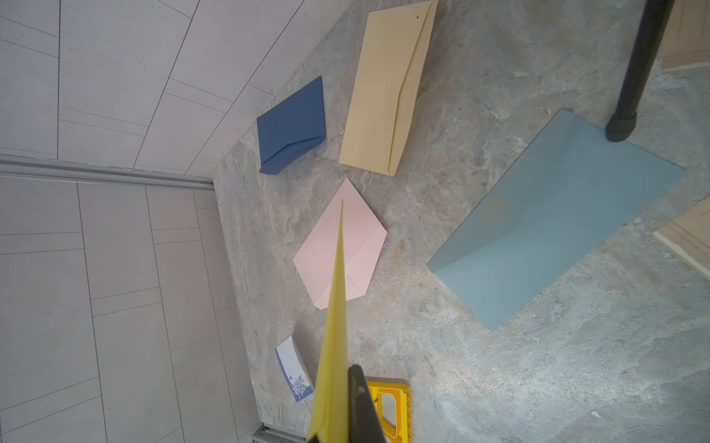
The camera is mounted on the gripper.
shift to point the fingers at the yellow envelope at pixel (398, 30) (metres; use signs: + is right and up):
(0.08, 0.18)
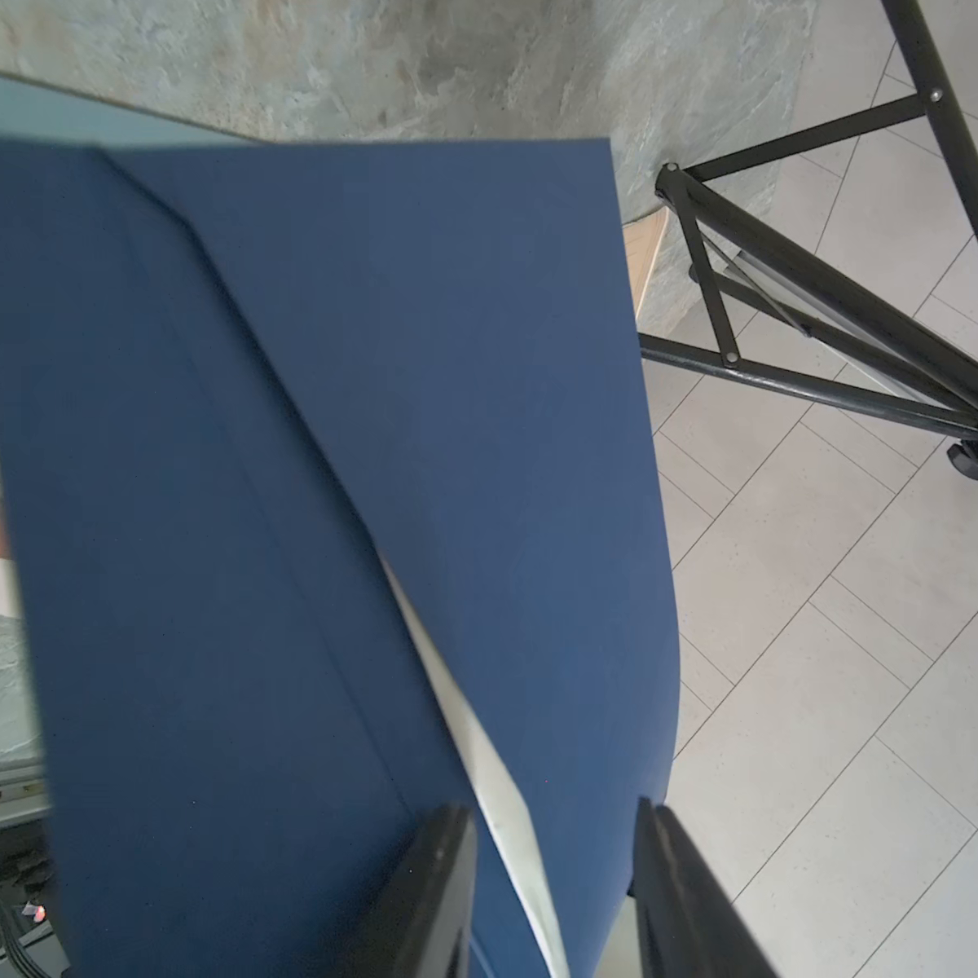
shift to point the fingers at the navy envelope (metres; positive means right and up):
(-0.02, 0.06)
